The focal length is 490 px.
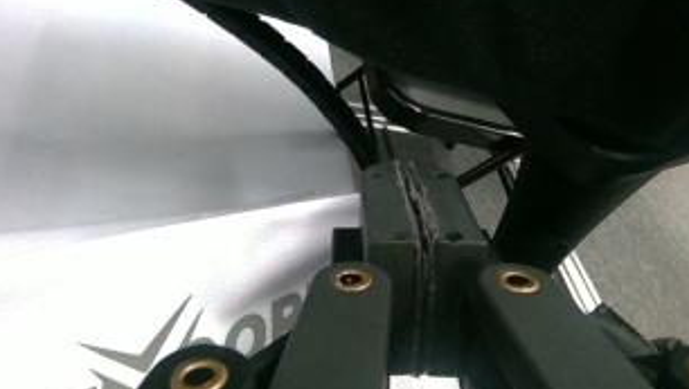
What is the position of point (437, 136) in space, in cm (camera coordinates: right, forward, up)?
(13.9, 71.8, 8.7)

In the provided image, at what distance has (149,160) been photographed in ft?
0.56

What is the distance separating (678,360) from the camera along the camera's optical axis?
0.06 metres

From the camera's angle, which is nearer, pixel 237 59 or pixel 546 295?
pixel 546 295

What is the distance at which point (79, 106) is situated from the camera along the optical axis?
0.579ft

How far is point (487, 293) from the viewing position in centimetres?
7.0

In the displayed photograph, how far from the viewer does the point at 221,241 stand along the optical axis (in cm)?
15.3

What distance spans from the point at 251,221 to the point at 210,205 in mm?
19

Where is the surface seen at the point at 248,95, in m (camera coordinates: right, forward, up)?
(-0.041, 0.209, 0.042)

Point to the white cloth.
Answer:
(111, 340)

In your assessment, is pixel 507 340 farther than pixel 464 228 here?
No

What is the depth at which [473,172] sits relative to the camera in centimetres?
75.7

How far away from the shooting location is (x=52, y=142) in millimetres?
164

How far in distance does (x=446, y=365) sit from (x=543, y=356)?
3.1 cm

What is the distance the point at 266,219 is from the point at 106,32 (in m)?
0.12

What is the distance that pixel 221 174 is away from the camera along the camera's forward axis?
178mm

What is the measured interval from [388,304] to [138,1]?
212 mm

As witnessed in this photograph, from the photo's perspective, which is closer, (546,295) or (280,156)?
(546,295)
